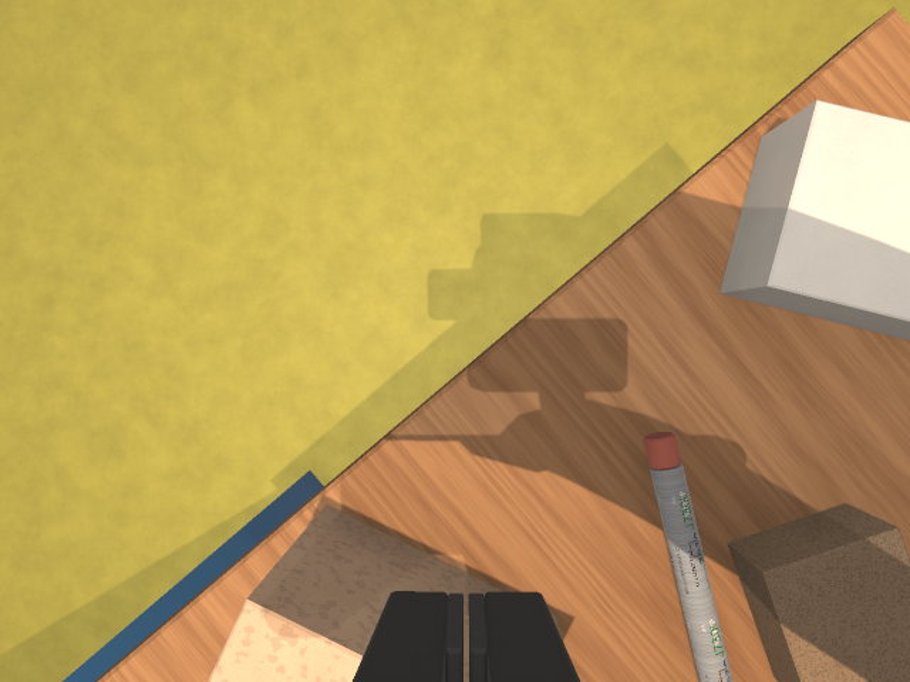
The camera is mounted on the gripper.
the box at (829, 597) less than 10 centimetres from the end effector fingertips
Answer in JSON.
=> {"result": false}
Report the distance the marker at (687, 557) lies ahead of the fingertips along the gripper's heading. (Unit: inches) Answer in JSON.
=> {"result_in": 5.4}
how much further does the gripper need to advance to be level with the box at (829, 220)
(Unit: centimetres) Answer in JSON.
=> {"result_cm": 10.9}
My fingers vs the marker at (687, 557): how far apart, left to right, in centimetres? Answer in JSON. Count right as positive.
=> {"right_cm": 9.3}
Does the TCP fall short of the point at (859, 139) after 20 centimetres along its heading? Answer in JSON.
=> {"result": false}
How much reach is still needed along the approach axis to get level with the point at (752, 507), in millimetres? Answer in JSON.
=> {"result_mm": 150}
